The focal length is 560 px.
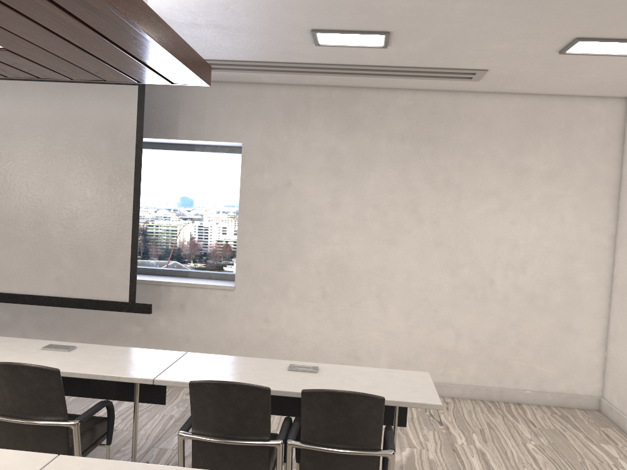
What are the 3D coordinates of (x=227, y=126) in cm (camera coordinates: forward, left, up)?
(548, 85, 107)

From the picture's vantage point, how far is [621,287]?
503 centimetres

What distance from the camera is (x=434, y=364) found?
212 inches

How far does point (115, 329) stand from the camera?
18.6 feet

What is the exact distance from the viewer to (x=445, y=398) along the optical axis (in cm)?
534

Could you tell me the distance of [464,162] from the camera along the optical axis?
5.29m

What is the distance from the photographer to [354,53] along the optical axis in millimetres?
4223

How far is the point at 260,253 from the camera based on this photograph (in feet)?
18.1

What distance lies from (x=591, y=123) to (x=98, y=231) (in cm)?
463

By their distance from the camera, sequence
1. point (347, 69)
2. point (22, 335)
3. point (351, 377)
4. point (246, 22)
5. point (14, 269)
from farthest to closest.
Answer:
point (22, 335) > point (14, 269) > point (347, 69) > point (246, 22) > point (351, 377)

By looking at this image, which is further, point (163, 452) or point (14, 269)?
point (14, 269)

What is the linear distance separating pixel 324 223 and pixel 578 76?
8.29 feet

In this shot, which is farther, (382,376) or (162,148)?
(162,148)

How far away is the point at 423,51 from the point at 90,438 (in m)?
3.33

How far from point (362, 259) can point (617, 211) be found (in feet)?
7.91

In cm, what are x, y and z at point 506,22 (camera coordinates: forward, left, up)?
(337, -117, 129)

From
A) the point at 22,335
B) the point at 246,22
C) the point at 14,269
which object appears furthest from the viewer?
the point at 22,335

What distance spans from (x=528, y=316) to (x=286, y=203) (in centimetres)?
256

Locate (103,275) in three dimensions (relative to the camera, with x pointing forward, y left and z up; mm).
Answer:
(4993, 1882, -361)

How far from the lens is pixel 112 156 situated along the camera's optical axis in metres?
4.94

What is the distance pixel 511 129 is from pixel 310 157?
1.92 m

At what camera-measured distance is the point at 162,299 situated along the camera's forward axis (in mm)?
5609

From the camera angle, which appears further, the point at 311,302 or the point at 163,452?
the point at 311,302
